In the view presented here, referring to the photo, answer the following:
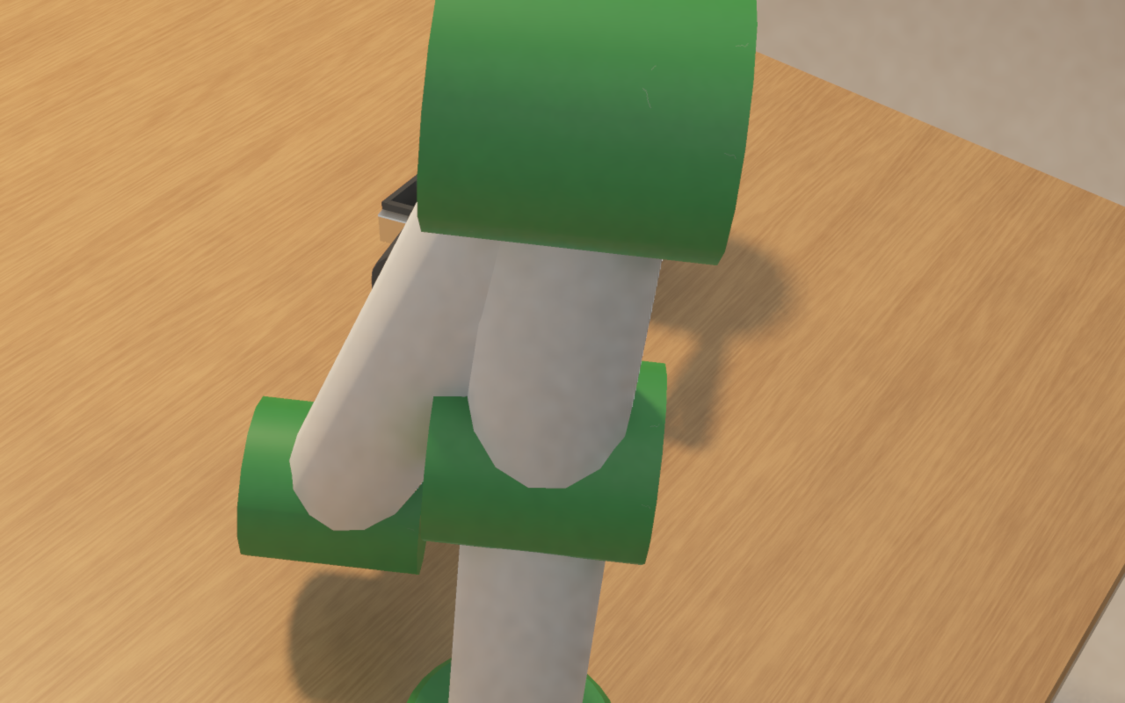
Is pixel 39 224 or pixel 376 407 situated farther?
pixel 39 224

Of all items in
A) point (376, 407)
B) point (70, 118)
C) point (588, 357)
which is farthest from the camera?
point (70, 118)

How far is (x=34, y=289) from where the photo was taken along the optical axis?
2.805 ft

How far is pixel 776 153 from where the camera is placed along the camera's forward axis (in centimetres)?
101.5

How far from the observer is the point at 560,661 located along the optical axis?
1.865 ft

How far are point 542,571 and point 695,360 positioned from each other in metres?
0.34

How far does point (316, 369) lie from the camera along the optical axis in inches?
32.61

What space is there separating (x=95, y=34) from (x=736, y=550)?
56.9cm

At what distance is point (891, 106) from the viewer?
2.54 metres

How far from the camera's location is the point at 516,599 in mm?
542

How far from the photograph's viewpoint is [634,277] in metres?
0.41

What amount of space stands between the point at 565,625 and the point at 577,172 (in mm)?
236

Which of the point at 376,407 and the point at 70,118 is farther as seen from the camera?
the point at 70,118

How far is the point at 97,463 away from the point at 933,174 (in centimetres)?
54.6

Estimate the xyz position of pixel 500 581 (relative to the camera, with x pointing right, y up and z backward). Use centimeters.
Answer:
(-2.1, -7.7, -53.8)

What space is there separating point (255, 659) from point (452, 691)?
0.405 feet

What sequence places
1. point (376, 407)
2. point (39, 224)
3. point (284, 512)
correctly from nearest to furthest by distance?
point (376, 407) < point (284, 512) < point (39, 224)

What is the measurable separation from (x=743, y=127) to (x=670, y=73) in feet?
0.07

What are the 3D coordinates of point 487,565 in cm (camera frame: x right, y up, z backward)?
(-2.5, -7.2, -53.8)

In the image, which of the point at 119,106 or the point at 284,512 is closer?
the point at 284,512

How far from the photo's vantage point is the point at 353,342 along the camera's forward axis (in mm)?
523

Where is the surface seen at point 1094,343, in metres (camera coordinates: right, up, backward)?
(0.299, 0.005, -0.902)

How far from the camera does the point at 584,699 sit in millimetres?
647
